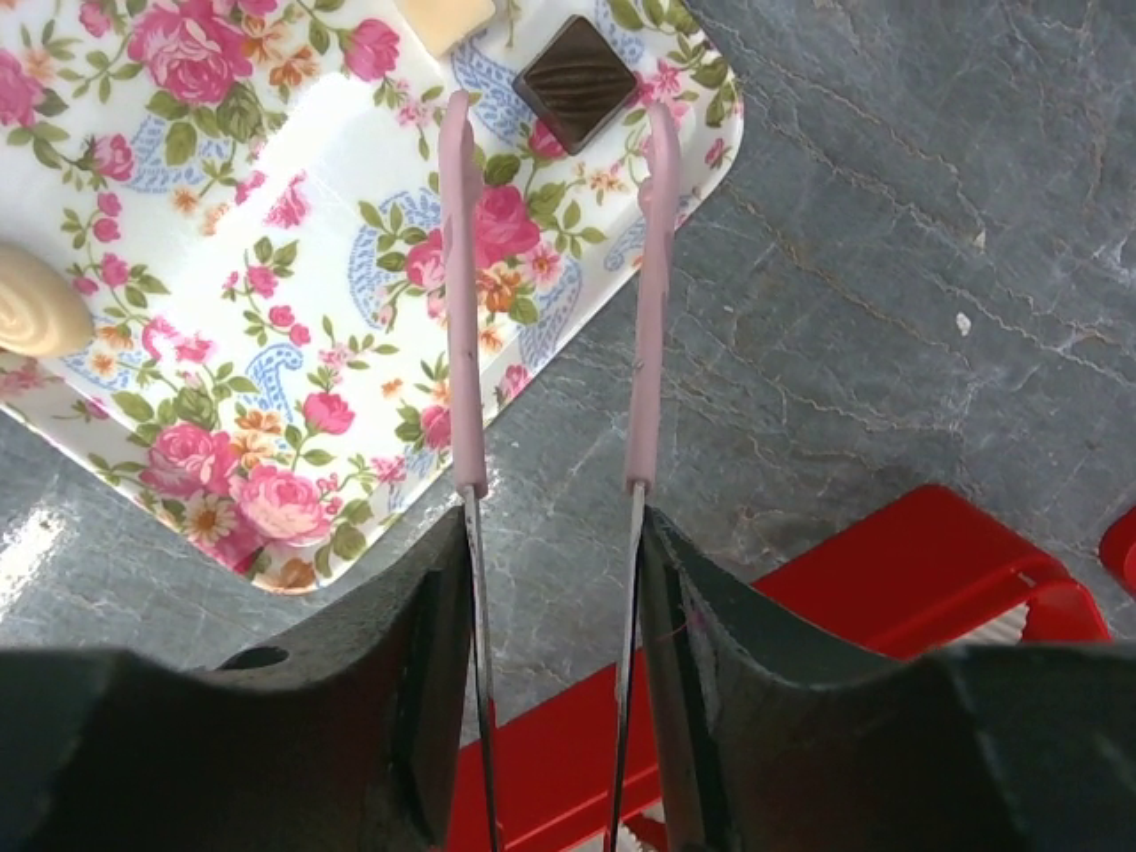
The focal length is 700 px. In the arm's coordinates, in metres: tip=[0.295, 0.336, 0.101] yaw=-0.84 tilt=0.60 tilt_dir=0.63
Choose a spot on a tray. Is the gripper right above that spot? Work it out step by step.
Tray: pixel (219, 160)
Where the gripper would land: (539, 423)
Error right in the image ≈ -0.090 m
Error up in the image ≈ 0.081 m
Image right, in the arm's axes = (cos(yaw), sin(yaw)) = (cos(-0.84), sin(-0.84)) = (0.667, -0.745)
Image up, in the arm's axes = (-sin(yaw), cos(yaw)) = (0.745, 0.667)
Move = error right * image right + error up * image up = -0.090 * (0.667, -0.745) + 0.081 * (0.745, 0.667) = (0.000, 0.121) m
Target = tip + move = (0.295, 0.336) + (0.000, 0.121) = (0.295, 0.457) m
Length of the move = sqrt(0.000^2 + 0.121^2) = 0.121 m
Lined up (within 0.02 m)? 0.121 >= 0.02, so no
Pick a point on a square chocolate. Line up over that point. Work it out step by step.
Square chocolate: pixel (577, 84)
Where the gripper would land: (539, 423)
Error right in the image ≈ 0.010 m
Error up in the image ≈ 0.098 m
Image right, in the arm's axes = (cos(yaw), sin(yaw)) = (cos(-0.84), sin(-0.84)) = (0.667, -0.745)
Image up, in the arm's axes = (-sin(yaw), cos(yaw)) = (0.745, 0.667)
Move = error right * image right + error up * image up = 0.010 * (0.667, -0.745) + 0.098 * (0.745, 0.667) = (0.080, 0.058) m
Target = tip + move = (0.295, 0.336) + (0.080, 0.058) = (0.375, 0.394) m
Length of the move = sqrt(0.080^2 + 0.058^2) = 0.099 m
Lined up to begin with (within 0.02 m)? 0.099 >= 0.02, so no
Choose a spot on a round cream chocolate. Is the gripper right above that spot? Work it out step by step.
Round cream chocolate: pixel (45, 318)
Where the gripper would land: (539, 423)
Error right in the image ≈ -0.141 m
Error up in the image ≈ 0.038 m
Image right, in the arm's axes = (cos(yaw), sin(yaw)) = (cos(-0.84), sin(-0.84)) = (0.667, -0.745)
Image up, in the arm's axes = (-sin(yaw), cos(yaw)) = (0.745, 0.667)
Move = error right * image right + error up * image up = -0.141 * (0.667, -0.745) + 0.038 * (0.745, 0.667) = (-0.066, 0.130) m
Target = tip + move = (0.295, 0.336) + (-0.066, 0.130) = (0.229, 0.466) m
Length of the move = sqrt((-0.066)^2 + 0.130^2) = 0.146 m
Lined up (within 0.02 m)? 0.146 >= 0.02, so no
